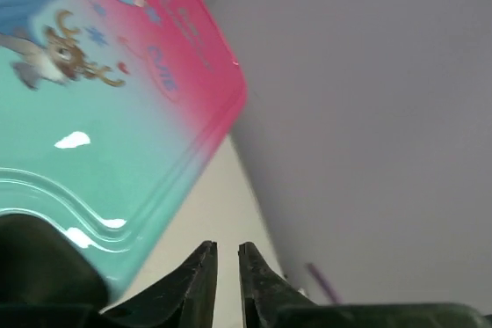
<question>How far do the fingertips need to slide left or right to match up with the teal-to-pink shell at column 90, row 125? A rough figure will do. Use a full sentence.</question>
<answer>The lateral move that lines the hand up with the teal-to-pink shell at column 90, row 125 is 0.08 metres left.</answer>
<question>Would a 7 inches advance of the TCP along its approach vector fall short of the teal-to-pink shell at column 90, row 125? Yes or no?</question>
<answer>No.</answer>
